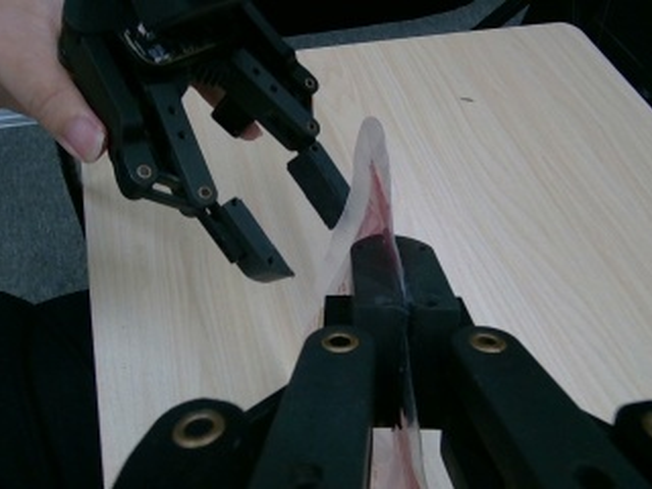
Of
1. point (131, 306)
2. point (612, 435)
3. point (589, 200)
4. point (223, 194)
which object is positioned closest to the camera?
point (612, 435)

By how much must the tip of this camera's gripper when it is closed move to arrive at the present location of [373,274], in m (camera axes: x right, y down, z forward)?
(-0.005, -0.002, -0.021)

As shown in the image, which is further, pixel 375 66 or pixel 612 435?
pixel 375 66

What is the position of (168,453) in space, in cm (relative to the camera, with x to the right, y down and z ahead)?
(-1.9, 2.5, 5.4)

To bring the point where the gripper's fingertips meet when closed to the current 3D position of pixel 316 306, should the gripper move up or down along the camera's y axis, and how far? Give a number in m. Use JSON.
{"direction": "down", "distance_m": 0.038}

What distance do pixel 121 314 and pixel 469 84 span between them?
40.7cm

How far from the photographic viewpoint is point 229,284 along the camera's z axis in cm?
33.9

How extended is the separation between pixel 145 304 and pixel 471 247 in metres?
0.26

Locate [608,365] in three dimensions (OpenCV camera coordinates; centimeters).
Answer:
(21.8, 9.4, 32.8)

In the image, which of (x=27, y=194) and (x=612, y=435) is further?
(x=27, y=194)

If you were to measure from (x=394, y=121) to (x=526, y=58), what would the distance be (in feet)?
0.68

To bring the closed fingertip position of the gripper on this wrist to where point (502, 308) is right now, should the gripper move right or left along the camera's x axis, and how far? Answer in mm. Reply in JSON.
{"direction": "right", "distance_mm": 126}

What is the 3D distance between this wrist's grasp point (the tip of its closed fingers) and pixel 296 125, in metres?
0.12

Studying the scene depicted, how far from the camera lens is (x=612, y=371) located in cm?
32.5

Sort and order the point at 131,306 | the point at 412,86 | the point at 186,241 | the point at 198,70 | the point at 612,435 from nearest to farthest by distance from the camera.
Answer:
the point at 612,435 → the point at 198,70 → the point at 131,306 → the point at 186,241 → the point at 412,86

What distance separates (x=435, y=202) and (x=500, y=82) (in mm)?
194

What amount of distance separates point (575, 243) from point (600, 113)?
187 mm

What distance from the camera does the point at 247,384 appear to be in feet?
0.99

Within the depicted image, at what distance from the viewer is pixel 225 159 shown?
39.7cm

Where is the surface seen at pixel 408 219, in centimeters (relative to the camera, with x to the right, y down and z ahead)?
(7.2, -2.2, 38.0)

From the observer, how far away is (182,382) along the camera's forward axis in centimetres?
30.1

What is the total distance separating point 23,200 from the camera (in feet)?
3.53

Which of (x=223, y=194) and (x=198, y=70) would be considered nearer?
(x=198, y=70)

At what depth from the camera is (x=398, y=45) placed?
1.632 ft

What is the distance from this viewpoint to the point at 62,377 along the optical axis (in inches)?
14.32

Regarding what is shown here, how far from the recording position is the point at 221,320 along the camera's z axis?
1.062ft

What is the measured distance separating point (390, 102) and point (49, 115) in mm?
338
